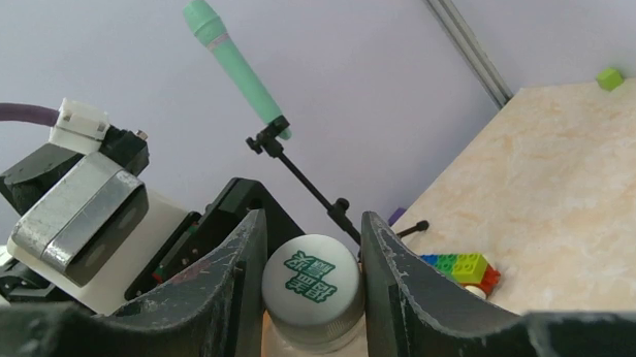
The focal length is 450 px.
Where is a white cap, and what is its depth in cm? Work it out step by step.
Pixel: (312, 280)
Edges: (312, 234), (312, 351)
Size in the image = 351 - 234 = 117 px
Real size ≈ 3.3 cm
Depth = focal length × real size / size in the image = 450 × 3.3 / 117 = 12.7 cm
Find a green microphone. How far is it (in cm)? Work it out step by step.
Pixel: (199, 15)
Edges: (191, 2), (270, 121)
Size in the image = √((270 - 191)² + (121 - 2)²) = 143 px
Real size ≈ 19.8 cm
Depth = focal length × real size / size in the image = 450 × 19.8 / 143 = 62.3 cm
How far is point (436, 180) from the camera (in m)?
0.855
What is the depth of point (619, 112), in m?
0.648
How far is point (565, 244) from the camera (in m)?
0.531
